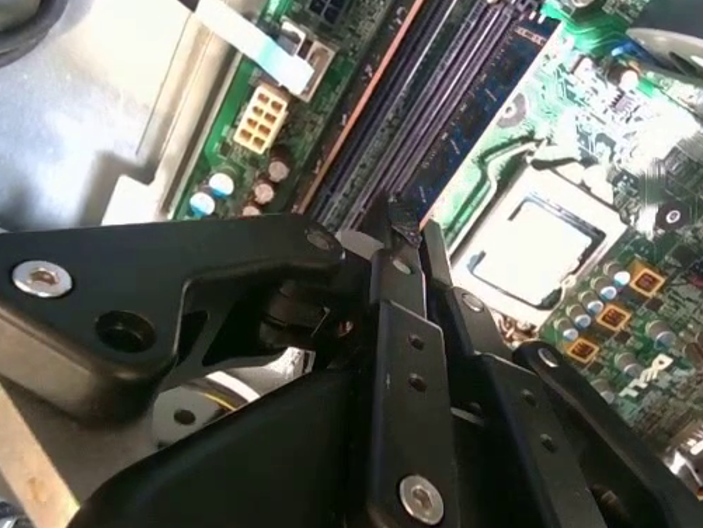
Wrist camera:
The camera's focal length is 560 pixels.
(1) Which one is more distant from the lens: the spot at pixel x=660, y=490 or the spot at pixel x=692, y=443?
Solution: The spot at pixel x=692, y=443 sits farther back.
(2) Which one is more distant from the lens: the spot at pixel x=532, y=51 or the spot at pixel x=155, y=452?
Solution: The spot at pixel x=532, y=51 sits farther back.
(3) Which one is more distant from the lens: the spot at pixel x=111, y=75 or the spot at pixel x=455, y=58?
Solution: The spot at pixel x=111, y=75 sits farther back.
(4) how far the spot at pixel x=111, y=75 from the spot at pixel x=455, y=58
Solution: They're about 11.5 centimeters apart.
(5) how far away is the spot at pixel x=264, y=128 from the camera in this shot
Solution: Somewhere near 17.4 centimeters.
